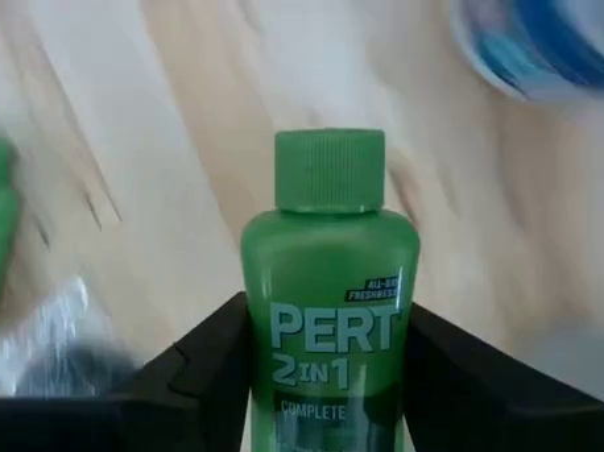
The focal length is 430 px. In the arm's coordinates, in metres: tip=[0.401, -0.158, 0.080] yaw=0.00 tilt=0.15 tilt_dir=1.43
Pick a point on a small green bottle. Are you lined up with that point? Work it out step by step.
Small green bottle: at (330, 349)
Where the gripper would land: (322, 312)
Error right in the picture ≈ -0.002 m
Error up in the picture ≈ 0.004 m
Picture right, in the arm's axes = (cos(yaw), sin(yaw)) = (cos(0.00), sin(0.00)) = (1.000, 0.000)
Picture up, in the arm's axes = (-sin(yaw), cos(yaw)) = (0.000, 1.000)
Move = error right × picture right + error up × picture up = -0.002 × (1.000, 0.000) + 0.004 × (0.000, 1.000) = (-0.002, 0.004) m
Goal = tip + move = (0.401, -0.158) + (-0.002, 0.004) = (0.399, -0.154) m
Distance to move = √((-0.002)² + 0.004²) = 0.004 m
Lined up (within 0.02 m)? 0.004 < 0.02, so yes
